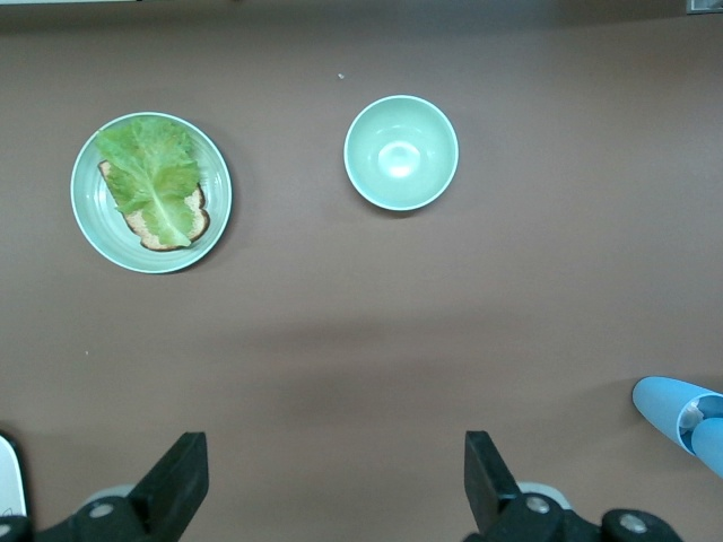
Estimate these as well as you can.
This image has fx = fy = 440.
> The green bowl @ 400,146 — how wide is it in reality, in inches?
5.3 inches.
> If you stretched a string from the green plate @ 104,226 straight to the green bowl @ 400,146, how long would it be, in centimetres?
39.2 centimetres.
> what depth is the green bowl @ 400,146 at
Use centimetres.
55.5 centimetres.
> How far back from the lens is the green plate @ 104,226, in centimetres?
55.6 centimetres.
